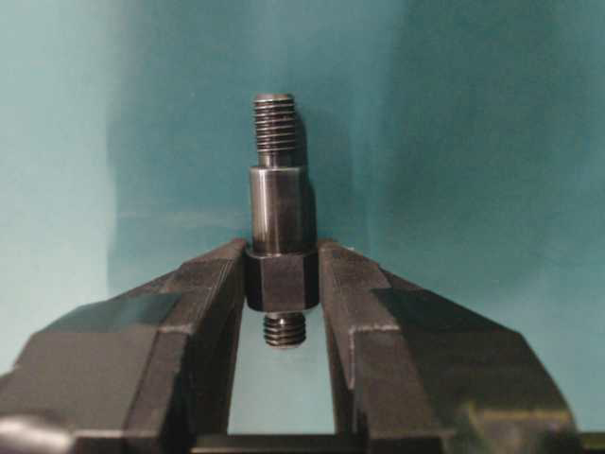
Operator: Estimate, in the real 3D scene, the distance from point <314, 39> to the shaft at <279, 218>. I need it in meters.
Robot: About 0.04 m.
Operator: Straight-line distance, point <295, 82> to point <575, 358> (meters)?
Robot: About 0.11 m.
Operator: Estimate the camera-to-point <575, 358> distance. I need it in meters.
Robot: About 0.17 m.
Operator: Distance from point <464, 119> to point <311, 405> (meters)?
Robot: About 0.08 m.
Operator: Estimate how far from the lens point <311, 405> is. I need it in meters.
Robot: About 0.17 m.
